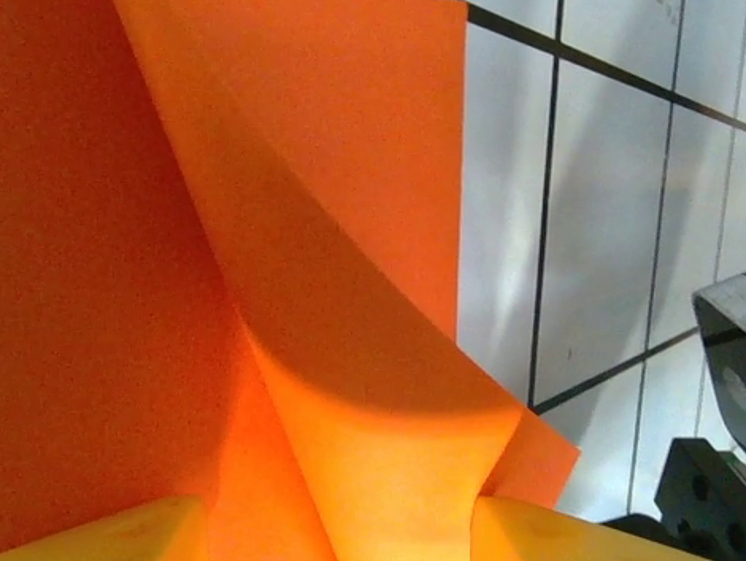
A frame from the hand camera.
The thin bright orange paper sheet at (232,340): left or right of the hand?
Left.
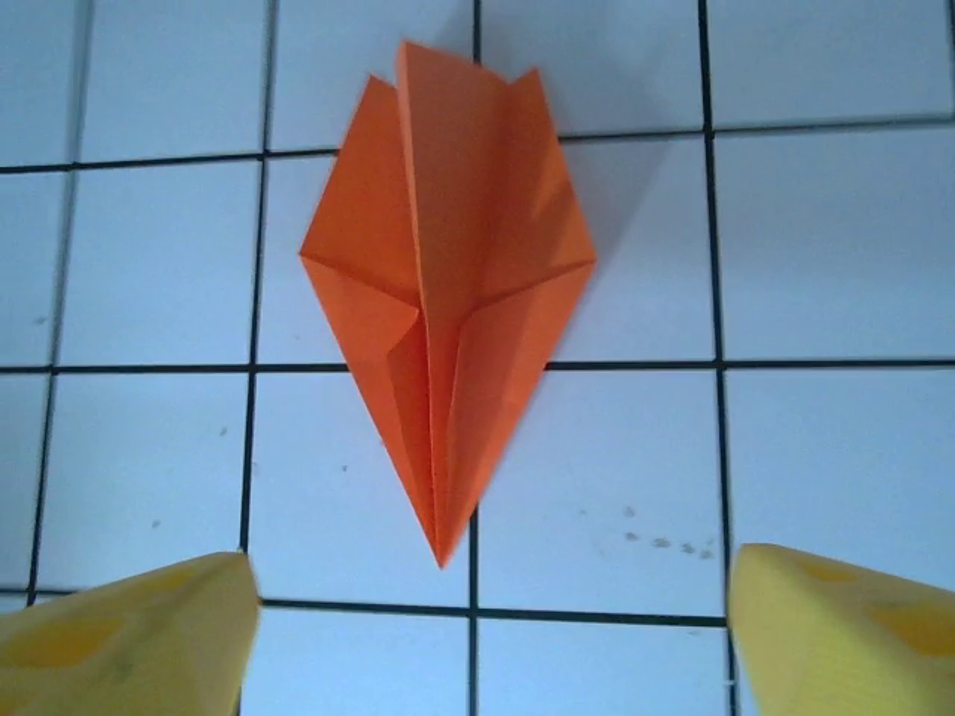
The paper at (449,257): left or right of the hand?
Left.
